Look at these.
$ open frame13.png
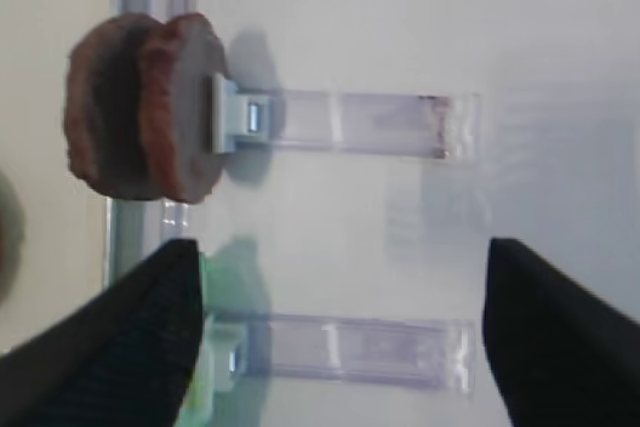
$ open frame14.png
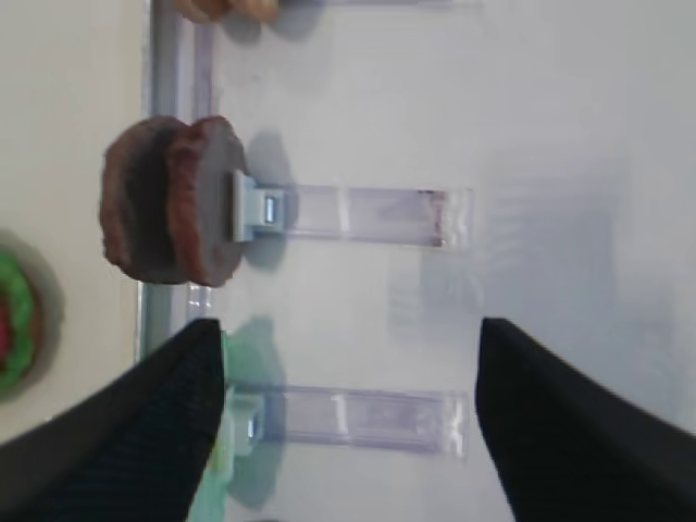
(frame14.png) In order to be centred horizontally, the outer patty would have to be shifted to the right.
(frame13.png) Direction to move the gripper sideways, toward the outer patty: left.
